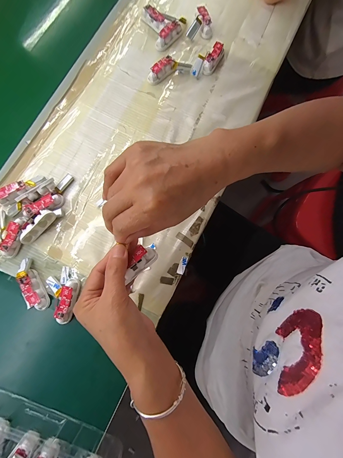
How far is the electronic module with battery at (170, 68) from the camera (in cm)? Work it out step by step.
Edges: (148, 81), (191, 64)
Actual size ≈ 8.3 cm
Apparent size = sqrt((191 - 148)^2 + (81 - 64)^2) = 46 px
Focal length ≈ 230 px
Distance from the camera = focal length * actual size / apparent size = 230 * 8.3 / 46 = 41.5 cm
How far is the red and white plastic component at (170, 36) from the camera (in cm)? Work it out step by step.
Edges: (156, 48), (185, 18)
Actual size ≈ 7.7 cm
Apparent size = sqrt((185 - 156)^2 + (48 - 18)^2) = 42 px
Distance from the camera = focal length * actual size / apparent size = 230 * 7.7 / 42 = 42.2 cm
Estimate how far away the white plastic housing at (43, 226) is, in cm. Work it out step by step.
Edges: (21, 243), (60, 208)
Actual size ≈ 8.0 cm
Apparent size = sqrt((60 - 21)^2 + (243 - 208)^2) = 52 px
Distance from the camera = focal length * actual size / apparent size = 230 * 8.0 / 52 = 35.4 cm
